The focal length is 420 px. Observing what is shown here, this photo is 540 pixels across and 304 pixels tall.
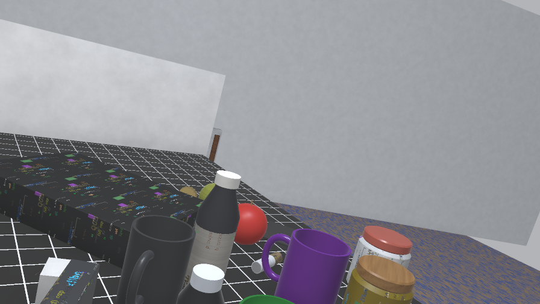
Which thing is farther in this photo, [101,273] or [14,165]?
[14,165]

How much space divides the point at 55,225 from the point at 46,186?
0.067m

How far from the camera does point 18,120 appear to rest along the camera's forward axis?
99.8cm

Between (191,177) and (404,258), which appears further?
(191,177)

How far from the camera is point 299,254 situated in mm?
525

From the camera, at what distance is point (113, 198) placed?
62.8 centimetres

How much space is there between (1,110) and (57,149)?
0.159 m

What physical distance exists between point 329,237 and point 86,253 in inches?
12.91

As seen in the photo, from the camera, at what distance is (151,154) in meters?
1.154

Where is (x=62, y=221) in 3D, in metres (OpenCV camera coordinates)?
(-0.280, 0.093, 0.570)

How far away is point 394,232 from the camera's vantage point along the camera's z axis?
0.685m

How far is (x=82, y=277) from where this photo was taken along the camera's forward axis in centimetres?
37.8

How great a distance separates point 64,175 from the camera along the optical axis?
2.190ft

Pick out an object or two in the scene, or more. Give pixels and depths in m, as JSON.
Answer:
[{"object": "jar", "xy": [379, 282], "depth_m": 0.497}, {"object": "box", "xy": [86, 201], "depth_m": 0.594}, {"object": "mug", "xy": [308, 266], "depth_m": 0.518}]

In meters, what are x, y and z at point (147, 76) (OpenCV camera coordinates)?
(-0.332, -0.204, 1.139)

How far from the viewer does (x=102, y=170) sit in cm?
74.3

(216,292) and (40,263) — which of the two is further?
(40,263)

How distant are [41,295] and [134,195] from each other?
251 mm
